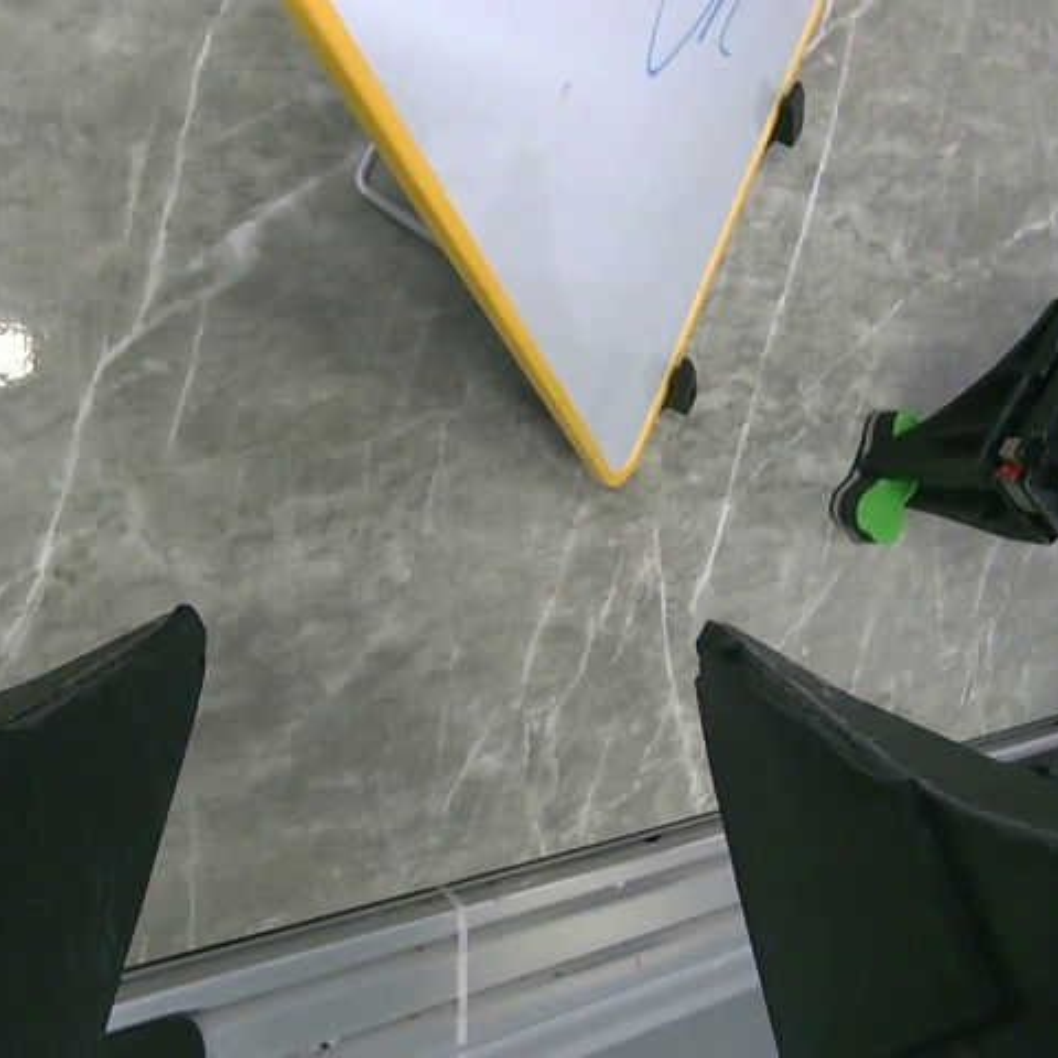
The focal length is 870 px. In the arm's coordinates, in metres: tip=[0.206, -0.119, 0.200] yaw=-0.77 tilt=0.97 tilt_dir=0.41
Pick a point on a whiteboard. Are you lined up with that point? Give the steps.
Whiteboard: at (576, 142)
Spot straight below the gripper: (217, 573)
Gap right in the picture: about 0.074 m
Gap up in the picture: about 0.129 m
Picture right, in the arm's axes = (cos(yaw), sin(yaw)) = (cos(-0.77), sin(-0.77)) = (0.718, -0.696)
Picture up, in the arm's axes = (-sin(yaw), cos(yaw)) = (0.696, 0.718)
Move = gap right * picture right + gap up * picture up = 0.074 * (0.718, -0.696) + 0.129 * (0.696, 0.718) = (0.143, 0.041) m
New position = tip + move = (0.206, -0.119) + (0.143, 0.041) = (0.349, -0.078) m
Length of the move = sqrt(0.143^2 + 0.041^2) = 0.149 m
Lined up (within 0.02 m)? 0.149 >= 0.02, so no
